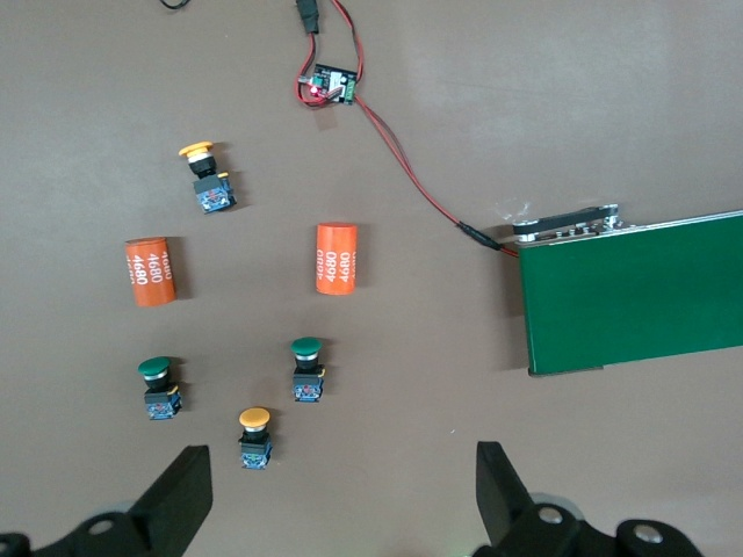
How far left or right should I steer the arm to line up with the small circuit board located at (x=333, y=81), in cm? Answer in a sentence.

The TCP must translate sideways to align with the small circuit board located at (x=333, y=81), by 3.7 centimeters to the left.

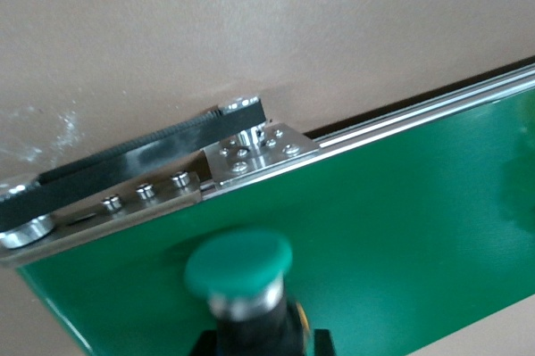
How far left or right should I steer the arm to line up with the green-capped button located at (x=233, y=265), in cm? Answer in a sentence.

The TCP must translate sideways to align with the green-capped button located at (x=233, y=265), by 1.2 centimeters to the left.

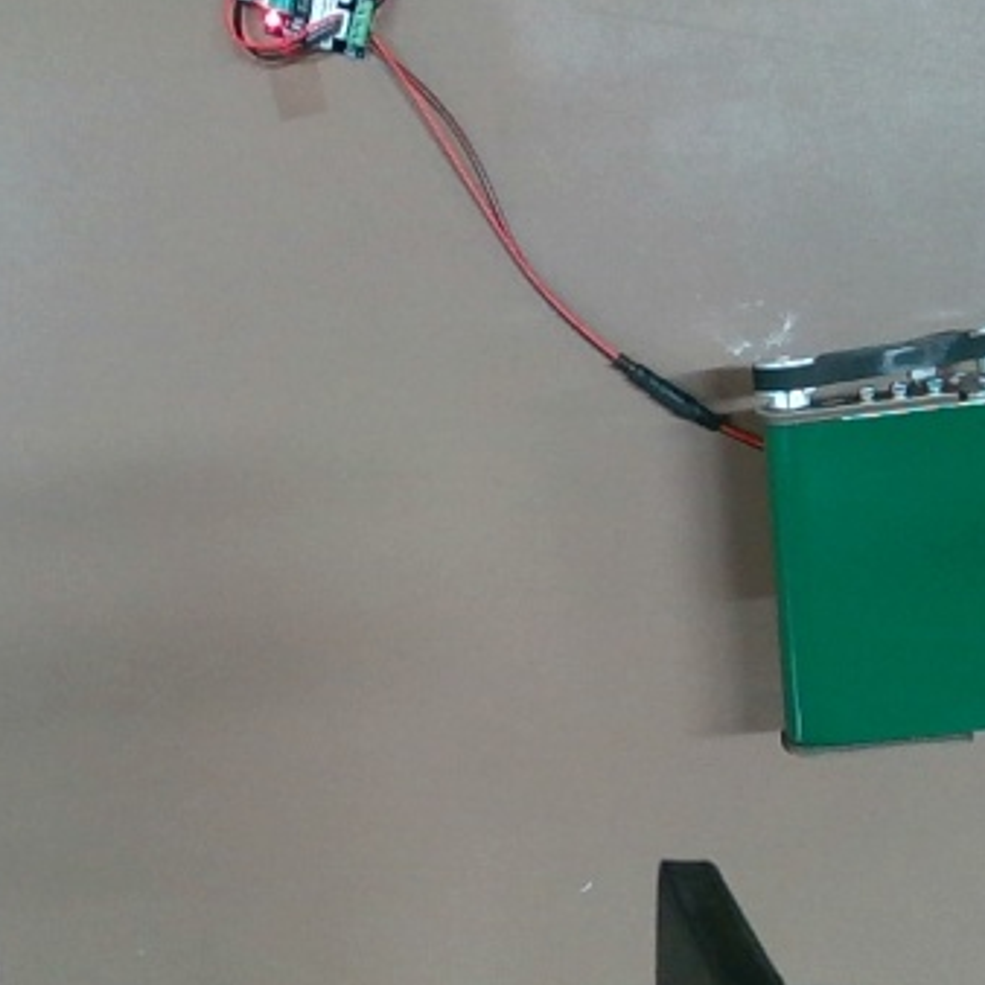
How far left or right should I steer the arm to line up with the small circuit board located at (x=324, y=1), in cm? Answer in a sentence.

The TCP must translate sideways to align with the small circuit board located at (x=324, y=1), by 2.6 centimeters to the left.

